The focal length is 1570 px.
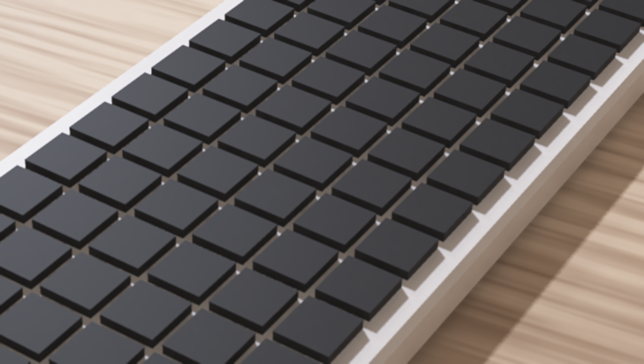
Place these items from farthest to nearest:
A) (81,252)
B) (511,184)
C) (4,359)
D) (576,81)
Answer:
(576,81), (511,184), (81,252), (4,359)

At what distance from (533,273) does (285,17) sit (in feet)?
0.413

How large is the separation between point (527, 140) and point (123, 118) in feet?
0.379

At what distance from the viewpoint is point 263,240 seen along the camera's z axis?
1.345ft

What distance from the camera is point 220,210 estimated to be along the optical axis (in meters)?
0.418

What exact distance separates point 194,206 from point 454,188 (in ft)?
0.234

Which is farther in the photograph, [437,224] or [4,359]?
[437,224]

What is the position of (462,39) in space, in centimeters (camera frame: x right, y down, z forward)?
(4.4, -4.4, 49.1)

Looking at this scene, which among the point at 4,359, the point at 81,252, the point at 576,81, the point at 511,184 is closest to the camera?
the point at 4,359

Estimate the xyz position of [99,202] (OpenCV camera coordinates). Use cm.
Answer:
(-5.9, 0.6, 41.9)

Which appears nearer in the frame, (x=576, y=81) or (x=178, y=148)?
(x=178, y=148)

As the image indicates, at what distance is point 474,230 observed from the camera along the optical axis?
42.0 centimetres

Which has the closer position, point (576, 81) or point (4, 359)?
point (4, 359)

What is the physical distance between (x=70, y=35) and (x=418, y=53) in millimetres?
117

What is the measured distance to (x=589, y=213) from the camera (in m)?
0.450

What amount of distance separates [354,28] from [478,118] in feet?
0.198

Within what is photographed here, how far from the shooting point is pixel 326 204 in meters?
0.422

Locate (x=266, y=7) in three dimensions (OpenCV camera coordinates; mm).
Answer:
(-18, -56, 502)

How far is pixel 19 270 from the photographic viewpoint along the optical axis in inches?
15.58

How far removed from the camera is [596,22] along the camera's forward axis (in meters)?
0.502

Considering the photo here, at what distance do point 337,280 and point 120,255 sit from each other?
0.056 meters

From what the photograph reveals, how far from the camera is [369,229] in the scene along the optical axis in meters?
0.419

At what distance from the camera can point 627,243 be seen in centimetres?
44.0
